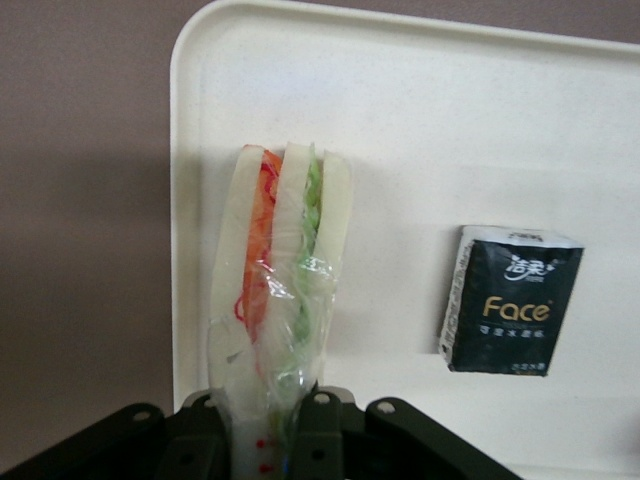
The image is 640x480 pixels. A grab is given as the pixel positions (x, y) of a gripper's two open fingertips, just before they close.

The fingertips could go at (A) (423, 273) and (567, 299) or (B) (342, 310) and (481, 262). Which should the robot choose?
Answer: A

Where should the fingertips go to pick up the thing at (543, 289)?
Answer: [[417, 263], [583, 267]]

